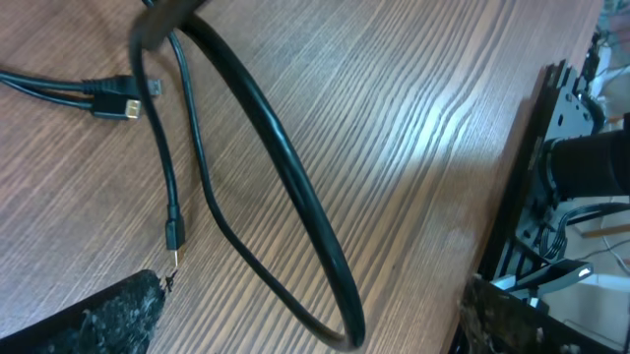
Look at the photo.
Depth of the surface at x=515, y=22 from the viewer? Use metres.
0.385
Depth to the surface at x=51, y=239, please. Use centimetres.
19.0
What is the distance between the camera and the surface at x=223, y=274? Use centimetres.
22.6
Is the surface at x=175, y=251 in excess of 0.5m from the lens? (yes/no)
no
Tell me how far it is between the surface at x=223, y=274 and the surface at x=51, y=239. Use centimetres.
10.5
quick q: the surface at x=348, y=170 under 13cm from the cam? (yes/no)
no
